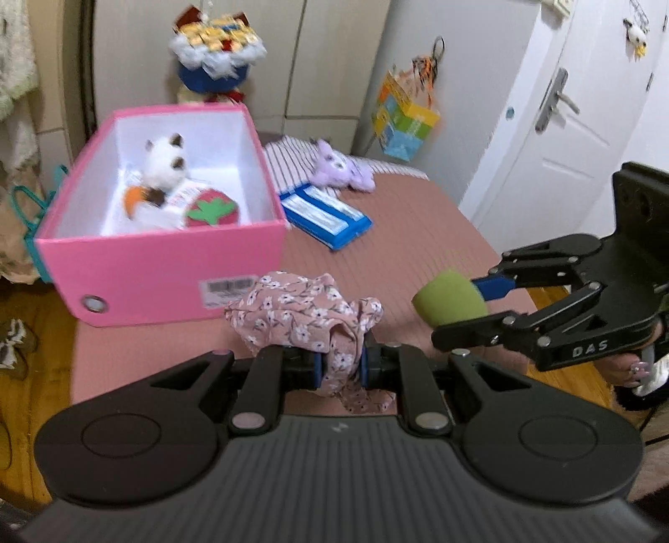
Estimate the distance that separates the surface at [250, 46] and the pink flowered cloth near [303, 315]. (Unit: cm)

roughly 81.0 centimeters

Is the red strawberry toy near [212, 209] less than 60 centimeters out from the lens?

yes

How far does the camera sit from the white plush cat near [165, 167], in cm?

roughly 34.7 centimeters

Give me the depth of the purple plush toy near [341, 171]. (Unit: cm)

roughly 46.6 centimeters

For this image, determine the depth of the pink flowered cloth near [303, 315]. (Unit: cm)

roughly 11.4 centimeters

Is the blue packet near [324, 215] at less than 20 centimeters from the camera?

no

In this picture, how far from the camera is the pink box near [167, 267], in cm?

roughly 21.1 centimeters

